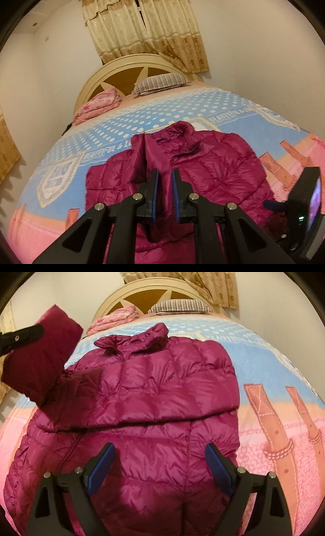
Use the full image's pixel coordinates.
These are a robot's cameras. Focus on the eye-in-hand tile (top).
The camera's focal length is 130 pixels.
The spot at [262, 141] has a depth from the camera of 32.1 cm.
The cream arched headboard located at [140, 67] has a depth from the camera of 136.5 cm.
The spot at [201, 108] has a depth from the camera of 64.8 cm.
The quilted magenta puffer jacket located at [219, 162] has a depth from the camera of 27.0 cm.
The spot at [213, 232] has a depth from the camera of 4.2 cm.
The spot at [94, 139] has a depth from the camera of 63.4 cm.
